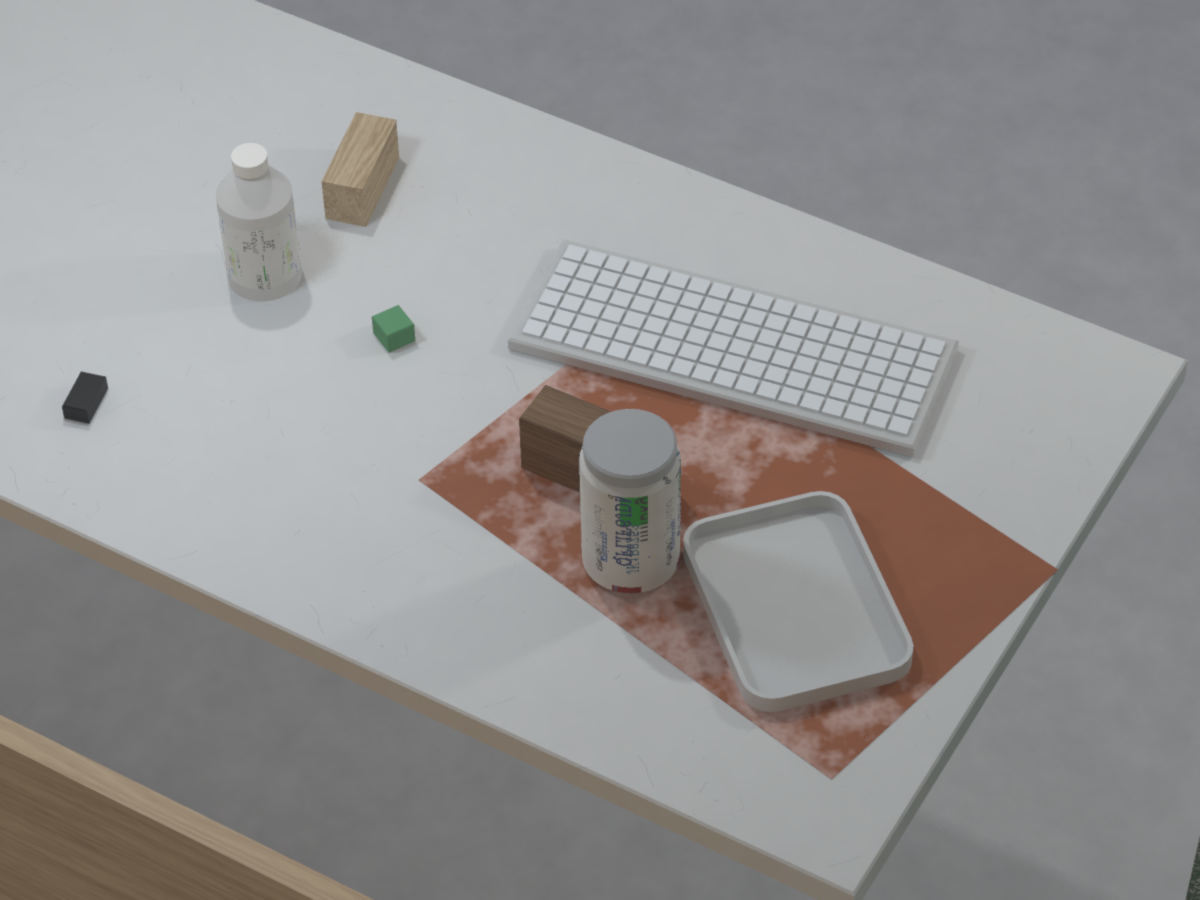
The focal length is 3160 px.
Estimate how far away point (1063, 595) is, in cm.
350.0
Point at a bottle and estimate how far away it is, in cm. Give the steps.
Location: (258, 227)
Edge pixels: (220, 226), (295, 217)
Size in the image = √((295 - 220)² + (226 - 217)²) = 76 px
Physical size ≈ 6.3 cm
Depth = focal length · physical size / size in the image = 3160 · 6.3 / 76 = 261.9 cm
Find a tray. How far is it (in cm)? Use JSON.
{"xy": [797, 601], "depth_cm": 249.4}
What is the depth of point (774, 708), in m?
2.423
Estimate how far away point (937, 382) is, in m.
2.633
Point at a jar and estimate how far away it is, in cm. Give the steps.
Location: (630, 501)
Edge pixels: (580, 501), (680, 501)
Size in the image = 680 - 580 = 100 px
Physical size ≈ 7.7 cm
Depth = focal length · physical size / size in the image = 3160 · 7.7 / 100 = 243.3 cm
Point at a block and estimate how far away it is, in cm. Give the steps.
Location: (85, 397)
Edge pixels: (73, 419), (96, 375)
Size in the image = √((96 - 73)² + (419 - 375)²) = 50 px
Physical size ≈ 4.3 cm
Depth = focal length · physical size / size in the image = 3160 · 4.3 / 50 = 271.8 cm
